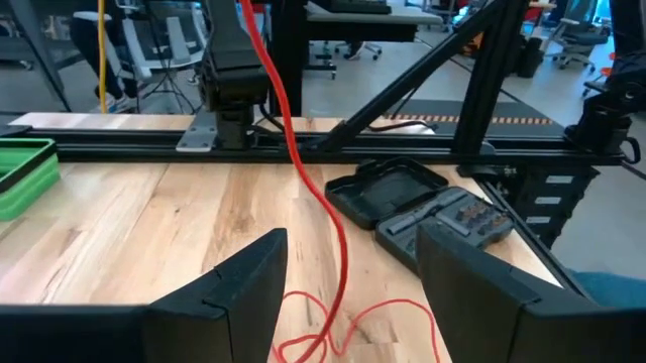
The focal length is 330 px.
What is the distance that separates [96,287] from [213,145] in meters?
0.248

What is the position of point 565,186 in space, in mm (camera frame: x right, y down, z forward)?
(410, 2, 553)

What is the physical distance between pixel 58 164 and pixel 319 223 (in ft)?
1.160

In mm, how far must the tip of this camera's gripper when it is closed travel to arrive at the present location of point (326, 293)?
214

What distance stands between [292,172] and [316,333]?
0.251 m

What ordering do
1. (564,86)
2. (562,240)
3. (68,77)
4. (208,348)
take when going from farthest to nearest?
(564,86) > (68,77) > (562,240) > (208,348)

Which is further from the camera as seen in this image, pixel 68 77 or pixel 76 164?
pixel 68 77

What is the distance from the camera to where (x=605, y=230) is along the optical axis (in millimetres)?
1657

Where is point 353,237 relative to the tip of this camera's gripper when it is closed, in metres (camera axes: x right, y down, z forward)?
(0.022, 0.041, 0.263)

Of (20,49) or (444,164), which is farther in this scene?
(20,49)

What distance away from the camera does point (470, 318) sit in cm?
7.4

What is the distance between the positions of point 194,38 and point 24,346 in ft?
7.676

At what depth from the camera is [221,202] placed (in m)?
0.413

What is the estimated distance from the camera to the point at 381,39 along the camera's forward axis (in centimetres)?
84.7

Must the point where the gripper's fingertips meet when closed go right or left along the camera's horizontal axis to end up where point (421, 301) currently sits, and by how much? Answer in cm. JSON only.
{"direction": "right", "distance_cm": 7.9}

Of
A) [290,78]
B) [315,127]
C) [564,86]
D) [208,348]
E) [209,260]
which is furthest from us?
[564,86]

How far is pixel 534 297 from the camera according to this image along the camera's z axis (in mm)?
61

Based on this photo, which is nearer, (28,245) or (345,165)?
(28,245)

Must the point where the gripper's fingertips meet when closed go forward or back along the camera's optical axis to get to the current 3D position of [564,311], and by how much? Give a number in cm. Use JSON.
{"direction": "back", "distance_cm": 5.4}

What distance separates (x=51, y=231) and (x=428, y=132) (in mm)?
582

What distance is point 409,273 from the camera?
332 millimetres

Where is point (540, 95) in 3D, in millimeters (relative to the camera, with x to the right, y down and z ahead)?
(2216, -923, 3342)

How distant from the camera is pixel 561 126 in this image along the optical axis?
2.668 metres

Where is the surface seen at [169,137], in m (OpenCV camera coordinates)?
(-0.248, -0.075, 0.517)

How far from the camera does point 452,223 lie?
370 millimetres

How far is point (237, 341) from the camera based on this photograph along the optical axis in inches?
2.40

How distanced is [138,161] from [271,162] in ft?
0.629
